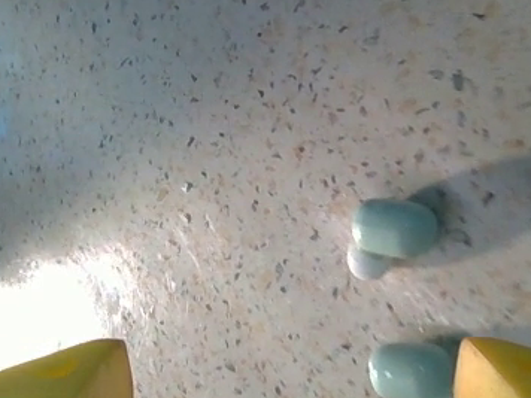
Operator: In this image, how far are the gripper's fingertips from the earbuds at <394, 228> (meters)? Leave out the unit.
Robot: 0.057
